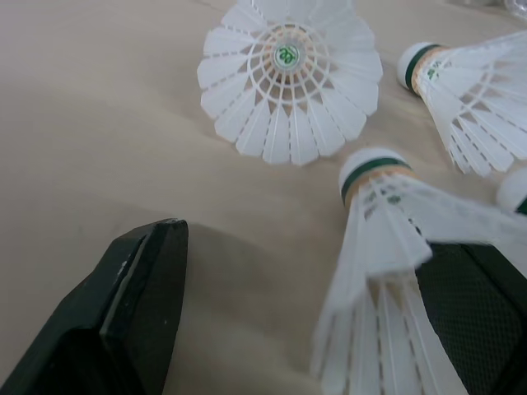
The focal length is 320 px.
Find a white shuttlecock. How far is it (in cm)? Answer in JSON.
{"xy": [290, 72], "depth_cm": 12.9}
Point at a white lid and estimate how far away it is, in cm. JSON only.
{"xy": [410, 53], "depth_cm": 18.3}
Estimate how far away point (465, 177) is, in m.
0.146
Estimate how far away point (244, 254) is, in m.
0.101
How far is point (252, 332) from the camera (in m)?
0.087
